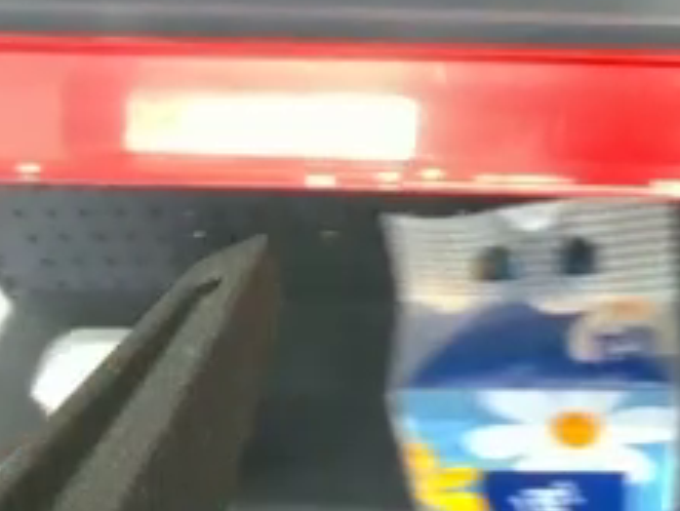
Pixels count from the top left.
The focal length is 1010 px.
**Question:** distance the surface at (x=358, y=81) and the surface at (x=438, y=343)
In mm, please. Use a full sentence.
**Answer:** The distance from the surface at (x=358, y=81) to the surface at (x=438, y=343) is 210 mm.

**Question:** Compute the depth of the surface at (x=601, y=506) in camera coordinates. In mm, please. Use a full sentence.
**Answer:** Relative to the camera, the surface at (x=601, y=506) sits at a depth of 498 mm.

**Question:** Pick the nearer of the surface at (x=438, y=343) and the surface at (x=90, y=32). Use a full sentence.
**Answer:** Looking at the surface at (x=438, y=343) and the surface at (x=90, y=32), what sits nearer the lens is the surface at (x=90, y=32).

